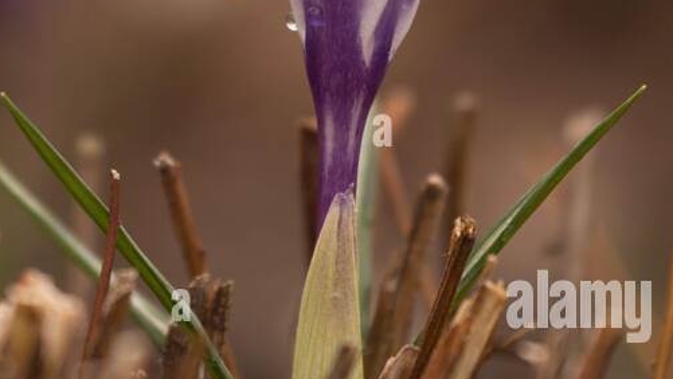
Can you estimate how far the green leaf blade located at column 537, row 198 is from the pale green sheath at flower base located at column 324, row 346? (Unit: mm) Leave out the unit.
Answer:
22
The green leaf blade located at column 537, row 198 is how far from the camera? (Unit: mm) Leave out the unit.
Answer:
213
